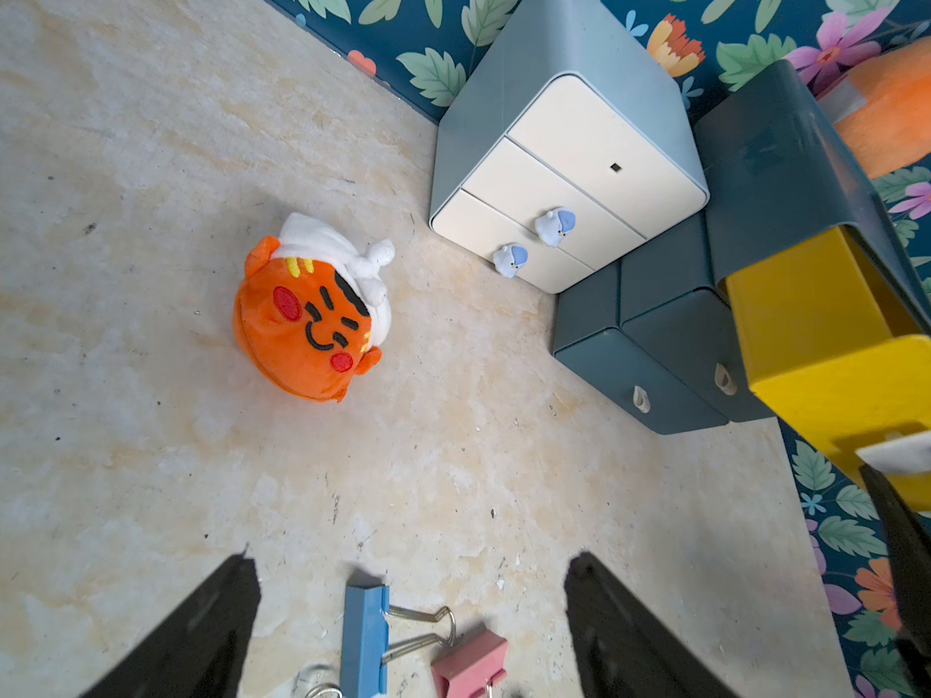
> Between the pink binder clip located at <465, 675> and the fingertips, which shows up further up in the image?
In the image, the fingertips appear further up.
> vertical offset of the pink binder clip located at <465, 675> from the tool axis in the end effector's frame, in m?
It's 0.191 m down.
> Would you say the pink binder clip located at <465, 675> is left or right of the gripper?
Right, judging by the image.
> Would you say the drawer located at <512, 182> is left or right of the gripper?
Right, judging by the image.
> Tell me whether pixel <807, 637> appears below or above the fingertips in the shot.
In the shot, pixel <807, 637> is below the fingertips.
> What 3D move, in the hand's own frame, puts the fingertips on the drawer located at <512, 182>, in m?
The gripper should go 0.076 m right, 0.060 m up and 0.277 m forward.
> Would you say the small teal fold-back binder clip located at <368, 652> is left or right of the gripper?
Left, judging by the image.
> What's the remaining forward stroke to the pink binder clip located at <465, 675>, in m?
Around 0.069 m to go.
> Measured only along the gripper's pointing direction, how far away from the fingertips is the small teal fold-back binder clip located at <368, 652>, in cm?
Around 6.3 cm to go.
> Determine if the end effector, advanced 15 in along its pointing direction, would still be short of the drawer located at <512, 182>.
no
